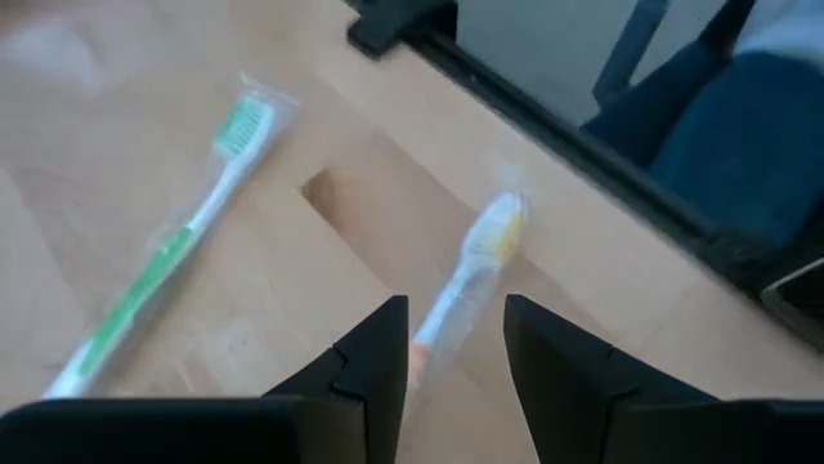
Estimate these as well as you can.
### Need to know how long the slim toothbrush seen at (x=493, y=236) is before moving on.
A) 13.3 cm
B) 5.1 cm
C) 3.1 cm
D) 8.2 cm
D

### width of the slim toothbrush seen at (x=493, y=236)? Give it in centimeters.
1.6 cm.

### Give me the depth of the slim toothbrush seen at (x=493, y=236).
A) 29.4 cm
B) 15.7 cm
B

